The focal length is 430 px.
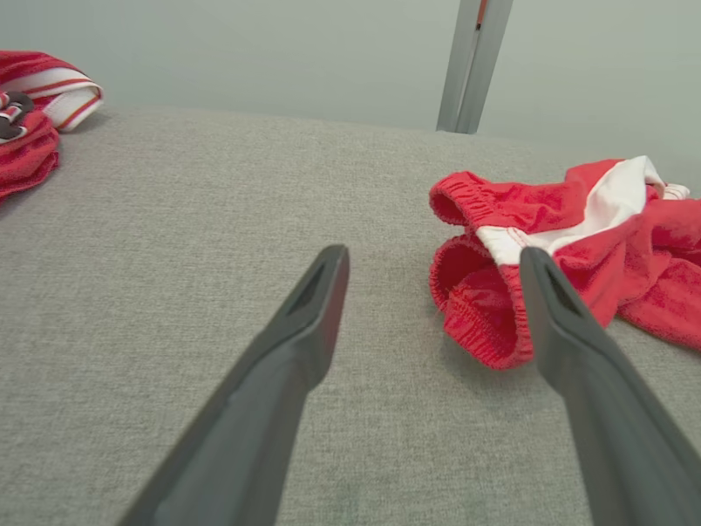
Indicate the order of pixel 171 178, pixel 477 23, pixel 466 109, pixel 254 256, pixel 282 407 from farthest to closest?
1. pixel 466 109
2. pixel 477 23
3. pixel 171 178
4. pixel 254 256
5. pixel 282 407

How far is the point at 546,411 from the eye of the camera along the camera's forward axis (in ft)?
0.634

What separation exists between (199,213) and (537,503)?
24.4 centimetres

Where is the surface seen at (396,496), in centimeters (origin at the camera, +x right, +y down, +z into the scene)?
(1.8, 9.2, 17.0)

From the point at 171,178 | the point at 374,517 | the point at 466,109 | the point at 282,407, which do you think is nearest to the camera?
the point at 282,407

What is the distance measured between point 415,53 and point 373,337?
554 mm

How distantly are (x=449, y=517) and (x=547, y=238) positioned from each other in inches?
4.82

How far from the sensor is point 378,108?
68.9 cm

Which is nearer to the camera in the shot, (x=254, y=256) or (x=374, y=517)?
(x=374, y=517)

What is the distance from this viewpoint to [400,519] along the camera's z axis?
0.542 feet

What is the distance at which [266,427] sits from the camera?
7.0 centimetres

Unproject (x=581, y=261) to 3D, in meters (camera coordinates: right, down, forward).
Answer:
(0.098, 0.000, 0.168)

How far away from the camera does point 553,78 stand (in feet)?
2.138

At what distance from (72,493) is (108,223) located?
0.155 meters

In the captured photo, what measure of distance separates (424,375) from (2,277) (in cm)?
22.1

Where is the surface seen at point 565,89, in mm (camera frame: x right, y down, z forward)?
(366, -298, 661)

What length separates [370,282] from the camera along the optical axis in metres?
0.246

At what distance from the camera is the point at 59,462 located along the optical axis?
17.7 centimetres

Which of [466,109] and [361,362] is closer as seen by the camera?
[361,362]

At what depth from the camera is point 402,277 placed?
24.9 centimetres

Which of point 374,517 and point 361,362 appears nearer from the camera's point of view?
point 374,517

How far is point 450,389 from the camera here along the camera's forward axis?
0.657 ft

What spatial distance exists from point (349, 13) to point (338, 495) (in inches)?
24.25
